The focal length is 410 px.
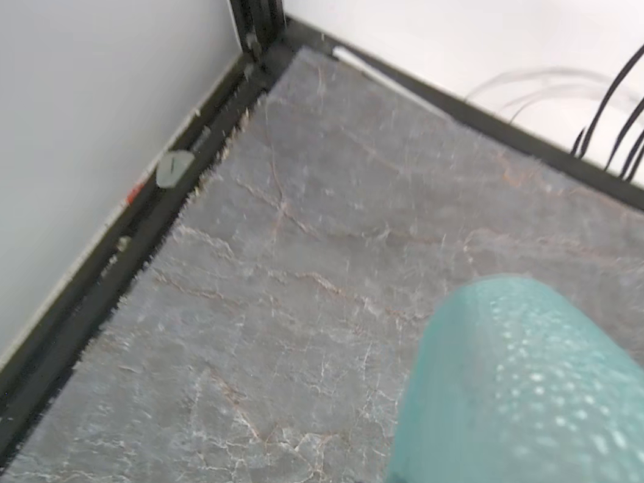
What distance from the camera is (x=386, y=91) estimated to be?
0.309m

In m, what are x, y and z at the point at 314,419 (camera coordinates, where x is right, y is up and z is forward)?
(-0.002, -0.093, 0.225)

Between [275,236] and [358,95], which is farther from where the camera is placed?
[358,95]

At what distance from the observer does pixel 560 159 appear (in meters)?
0.300

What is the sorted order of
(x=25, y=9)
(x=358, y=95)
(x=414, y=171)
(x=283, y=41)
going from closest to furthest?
(x=25, y=9) < (x=414, y=171) < (x=358, y=95) < (x=283, y=41)

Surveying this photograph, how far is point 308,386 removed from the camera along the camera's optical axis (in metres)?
0.232

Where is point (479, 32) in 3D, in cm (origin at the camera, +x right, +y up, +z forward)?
(11.5, 14.1, 29.2)

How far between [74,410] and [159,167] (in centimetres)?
17.4

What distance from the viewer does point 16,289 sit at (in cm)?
27.9

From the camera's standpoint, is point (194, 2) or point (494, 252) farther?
point (194, 2)

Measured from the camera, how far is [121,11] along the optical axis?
10.53 inches

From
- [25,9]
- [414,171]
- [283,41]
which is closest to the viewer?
[25,9]

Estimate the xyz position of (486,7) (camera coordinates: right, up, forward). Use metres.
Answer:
(0.115, 0.150, 0.277)

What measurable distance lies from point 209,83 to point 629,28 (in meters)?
0.309

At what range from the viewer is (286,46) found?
1.136 feet

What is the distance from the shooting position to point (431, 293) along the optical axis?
24.9cm

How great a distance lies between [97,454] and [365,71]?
0.295 metres

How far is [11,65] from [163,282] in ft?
0.393

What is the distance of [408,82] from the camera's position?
33.3 cm

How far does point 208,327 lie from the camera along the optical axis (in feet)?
0.809

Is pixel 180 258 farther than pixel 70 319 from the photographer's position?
No

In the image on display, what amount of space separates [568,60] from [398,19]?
127 millimetres

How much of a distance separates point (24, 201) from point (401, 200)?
0.220 m
